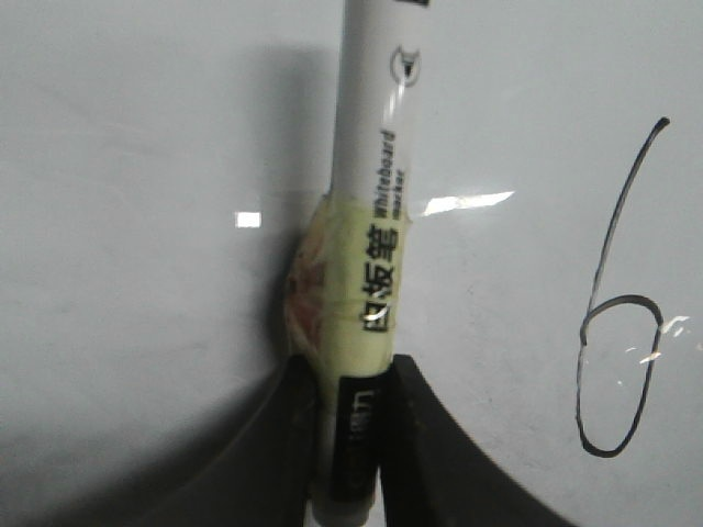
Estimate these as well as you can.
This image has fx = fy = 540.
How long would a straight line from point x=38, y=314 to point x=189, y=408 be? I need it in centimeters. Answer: 3.8 centimeters.
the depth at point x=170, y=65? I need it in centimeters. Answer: 11.1 centimeters.
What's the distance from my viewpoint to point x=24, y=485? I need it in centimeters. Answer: 11.3 centimeters.
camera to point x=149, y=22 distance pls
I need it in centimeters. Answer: 10.8 centimeters.
